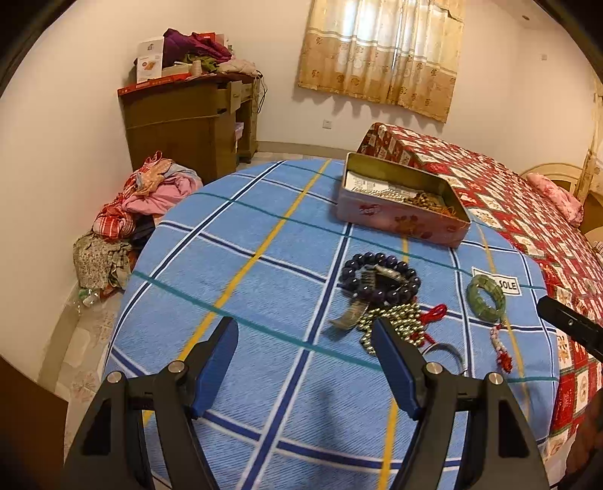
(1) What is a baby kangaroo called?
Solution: A joey
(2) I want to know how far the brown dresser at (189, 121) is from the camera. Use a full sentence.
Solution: The brown dresser at (189, 121) lies at roughly 87.7 cm from the camera.
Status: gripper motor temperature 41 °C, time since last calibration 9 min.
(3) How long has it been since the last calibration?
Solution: It has been 9 minutes since the last calibration.
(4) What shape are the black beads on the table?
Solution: The black beads are round.
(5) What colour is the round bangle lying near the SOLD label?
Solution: The bangle is green.
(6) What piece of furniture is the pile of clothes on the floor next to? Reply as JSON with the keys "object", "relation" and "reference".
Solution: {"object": "pile of clothes", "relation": "next to", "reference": "brown desk"}
